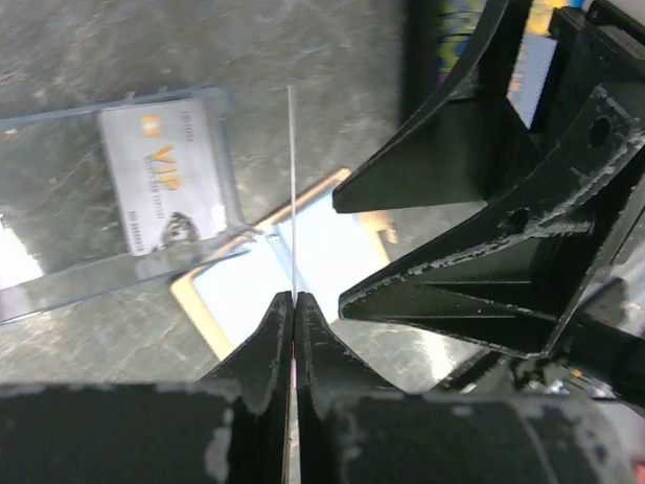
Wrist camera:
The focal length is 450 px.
Depth reading at pixel [434, 263]?
=> 158 mm
Pixel [596, 364] is how far from the camera?
=> 500 mm
Which has the larger distance to the camera, pixel [7, 31] or pixel [266, 392]?
=> pixel [7, 31]
From this vantage point, how far off is pixel [615, 51]?
=> 134 mm
I want to know how far pixel [7, 31] is from pixel [615, 51].
=> 277 mm
